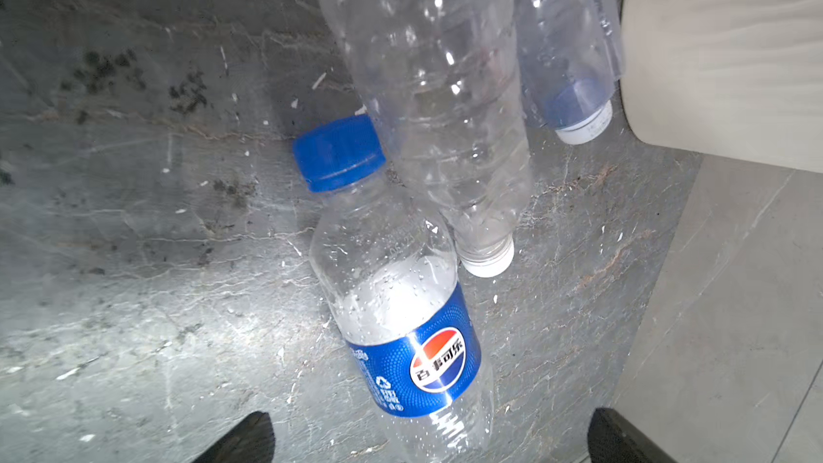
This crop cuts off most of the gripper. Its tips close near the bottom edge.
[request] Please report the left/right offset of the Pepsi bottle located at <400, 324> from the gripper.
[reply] Probably 1.1 centimetres to the left.
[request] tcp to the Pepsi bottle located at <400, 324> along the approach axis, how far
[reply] Around 3.5 centimetres forward.
